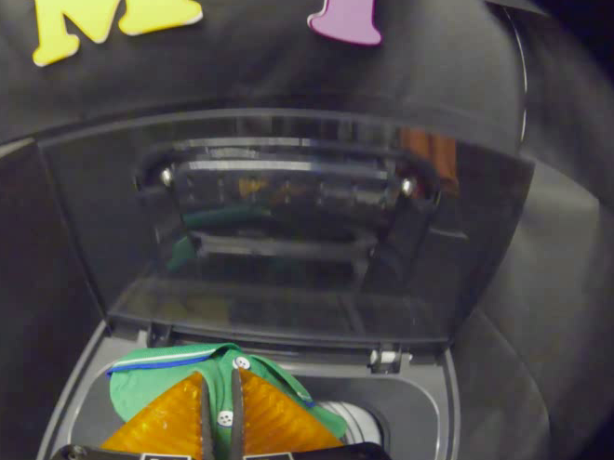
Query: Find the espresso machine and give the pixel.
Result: The camera can't see the espresso machine from here.
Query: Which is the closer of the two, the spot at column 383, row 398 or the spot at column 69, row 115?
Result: The spot at column 383, row 398.
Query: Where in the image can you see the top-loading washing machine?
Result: column 411, row 418
